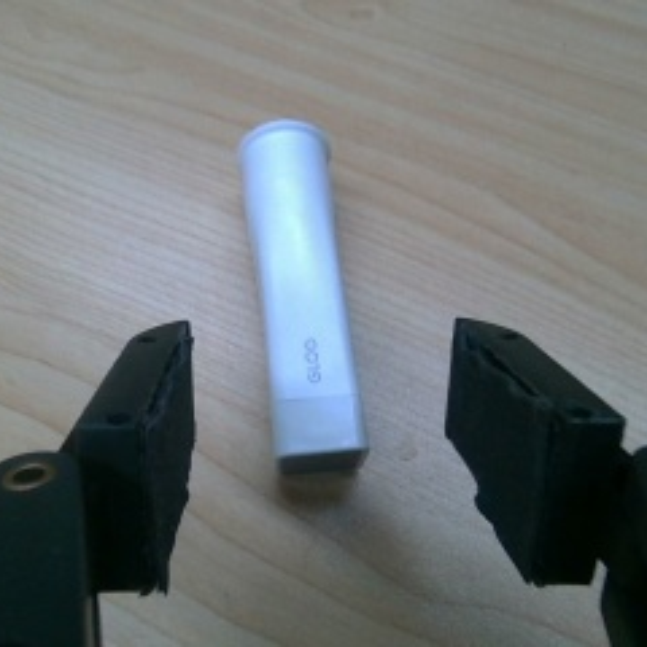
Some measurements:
> Work out how long the white glue stick is. Reply in plain English.
The overall length of the white glue stick works out to 0.09 m.
> Not the length, the width: how wide is the white glue stick? Reply in plain English.
To fit around the white glue stick, the fingers should spread 0.02 m.
> How far does the white glue stick lie from the point of view of this shot? Reply in plain English.
The white glue stick has a depth from the camera of 0.14 m.
